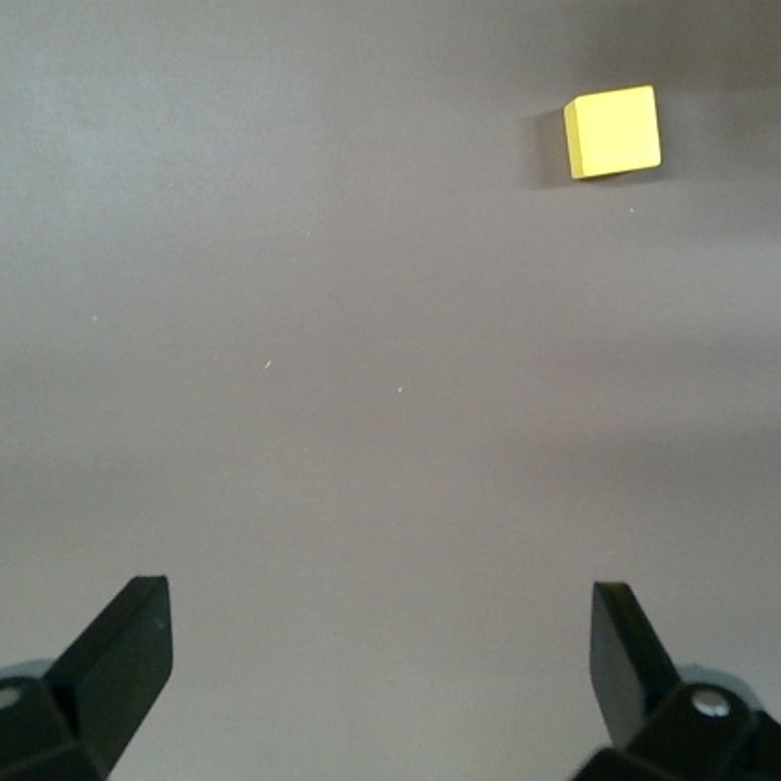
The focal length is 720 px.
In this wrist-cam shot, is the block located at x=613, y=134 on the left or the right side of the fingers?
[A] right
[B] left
A

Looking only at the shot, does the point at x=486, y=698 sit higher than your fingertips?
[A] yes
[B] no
B

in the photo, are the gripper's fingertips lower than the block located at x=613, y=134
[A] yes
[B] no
A

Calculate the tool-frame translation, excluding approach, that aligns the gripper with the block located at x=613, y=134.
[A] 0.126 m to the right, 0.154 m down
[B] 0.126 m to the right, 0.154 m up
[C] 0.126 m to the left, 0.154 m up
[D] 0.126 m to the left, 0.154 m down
B

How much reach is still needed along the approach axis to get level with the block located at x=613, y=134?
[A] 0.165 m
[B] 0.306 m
B

